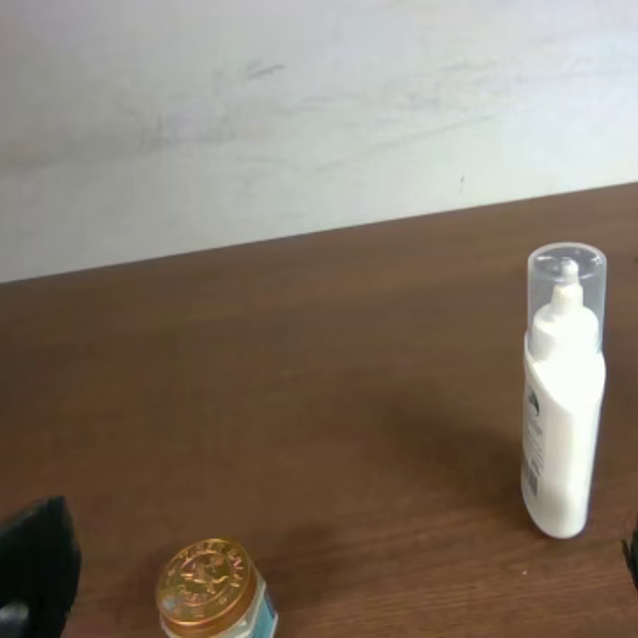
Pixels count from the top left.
Measure the width of the bottle at pixel [564, 365] from the image. (Unit: centimetres) A rough figure will do. Just the number. Answer: 3
the depth at the bottle at pixel [564, 365]? (Unit: centimetres) A rough figure will do. Just the number. Answer: 23
